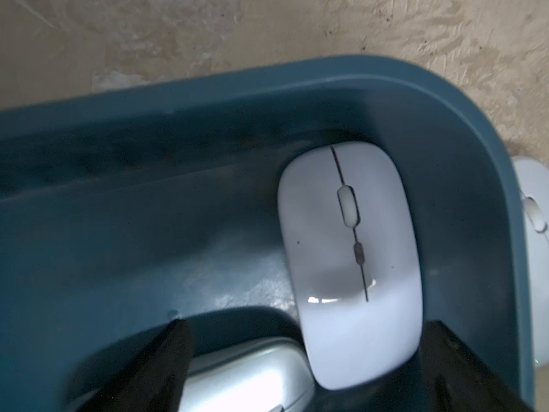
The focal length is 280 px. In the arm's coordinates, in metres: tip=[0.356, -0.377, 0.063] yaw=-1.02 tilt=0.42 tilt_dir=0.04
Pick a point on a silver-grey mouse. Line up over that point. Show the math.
Silver-grey mouse: pixel (247, 391)
Where the gripper would land: (301, 307)
Error right in the image: about -0.022 m
Error up in the image: about -0.036 m
Image right, in the arm's axes = (cos(yaw), sin(yaw)) = (cos(-1.02), sin(-1.02)) = (0.523, -0.852)
Image up, in the arm's axes = (-sin(yaw), cos(yaw)) = (0.852, 0.523)
Move = error right * image right + error up * image up = -0.022 * (0.523, -0.852) + (-0.036) * (0.852, 0.523) = (-0.042, 0.000) m
Target = tip + move = (0.356, -0.377) + (-0.042, 0.000) = (0.314, -0.377) m
Distance to move = sqrt((-0.042)^2 + 0.000^2) = 0.042 m
Already lined up (within 0.02 m)? 0.042 >= 0.02, so no
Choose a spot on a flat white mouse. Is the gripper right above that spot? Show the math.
Flat white mouse: pixel (348, 252)
Where the gripper would land: (301, 307)
Error right in the image: about 0.018 m
Error up in the image: about 0.020 m
Image right, in the arm's axes = (cos(yaw), sin(yaw)) = (cos(-1.02), sin(-1.02)) = (0.523, -0.852)
Image up, in the arm's axes = (-sin(yaw), cos(yaw)) = (0.852, 0.523)
Move = error right * image right + error up * image up = 0.018 * (0.523, -0.852) + 0.020 * (0.852, 0.523) = (0.026, -0.005) m
Target = tip + move = (0.356, -0.377) + (0.026, -0.005) = (0.382, -0.382) m
Distance to move = sqrt(0.026^2 + (-0.005)^2) = 0.026 m
Lined up (within 0.02 m)? 0.026 >= 0.02, so no
